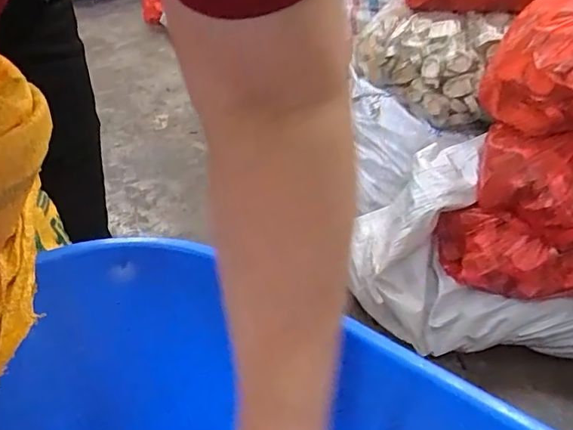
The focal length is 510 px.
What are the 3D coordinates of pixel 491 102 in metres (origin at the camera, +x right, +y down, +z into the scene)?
(0.353, -0.195, 0.973)

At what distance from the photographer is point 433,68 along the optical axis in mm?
1086

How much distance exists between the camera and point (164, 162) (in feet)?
5.022

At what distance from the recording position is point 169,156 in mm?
1561

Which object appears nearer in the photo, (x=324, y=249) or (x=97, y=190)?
(x=324, y=249)

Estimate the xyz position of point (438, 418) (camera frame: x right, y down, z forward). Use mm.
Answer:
(76, 105, 267)

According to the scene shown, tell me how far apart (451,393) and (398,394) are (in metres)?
0.029

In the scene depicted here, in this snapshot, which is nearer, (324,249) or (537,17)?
(324,249)

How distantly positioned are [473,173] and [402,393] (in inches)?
30.75

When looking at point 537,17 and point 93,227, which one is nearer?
point 93,227

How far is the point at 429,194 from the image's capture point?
3.378 ft

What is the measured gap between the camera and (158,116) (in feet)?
5.598

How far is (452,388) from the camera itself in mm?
259

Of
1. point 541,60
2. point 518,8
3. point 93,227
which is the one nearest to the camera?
point 93,227

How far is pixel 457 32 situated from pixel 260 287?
967 mm

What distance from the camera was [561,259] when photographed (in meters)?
0.936

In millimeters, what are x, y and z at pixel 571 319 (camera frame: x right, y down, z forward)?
(508, 195, 996)

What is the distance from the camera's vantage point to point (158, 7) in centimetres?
239.3

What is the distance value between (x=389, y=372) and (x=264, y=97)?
158 millimetres

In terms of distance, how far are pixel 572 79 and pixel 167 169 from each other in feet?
3.409

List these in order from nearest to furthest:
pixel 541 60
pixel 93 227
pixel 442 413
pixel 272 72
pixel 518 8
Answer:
pixel 272 72 → pixel 442 413 → pixel 93 227 → pixel 541 60 → pixel 518 8

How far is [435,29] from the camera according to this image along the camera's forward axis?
3.568ft

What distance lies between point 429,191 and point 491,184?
0.350 ft
